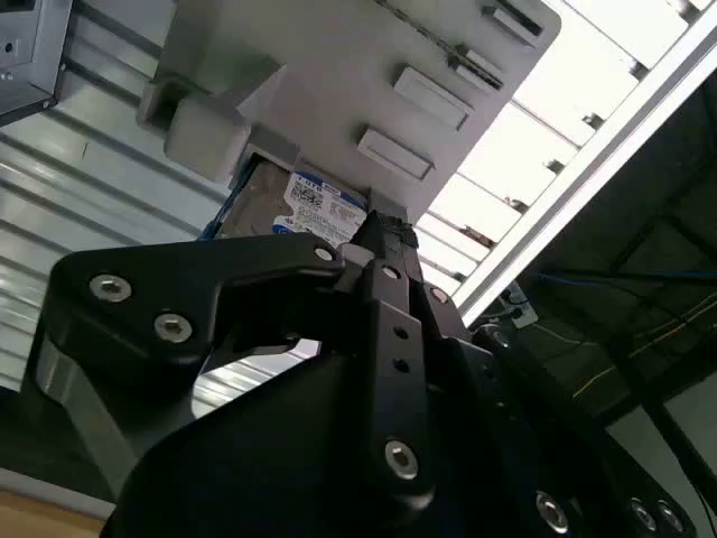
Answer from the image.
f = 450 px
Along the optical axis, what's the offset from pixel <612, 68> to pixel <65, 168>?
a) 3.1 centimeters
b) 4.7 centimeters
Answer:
b
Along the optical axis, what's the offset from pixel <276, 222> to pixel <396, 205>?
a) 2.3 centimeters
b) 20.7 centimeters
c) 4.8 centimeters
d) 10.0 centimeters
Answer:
d
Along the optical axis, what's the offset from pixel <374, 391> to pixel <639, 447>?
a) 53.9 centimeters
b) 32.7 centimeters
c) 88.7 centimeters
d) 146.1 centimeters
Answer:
d
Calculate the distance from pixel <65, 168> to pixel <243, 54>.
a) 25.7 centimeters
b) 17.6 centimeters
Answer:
b
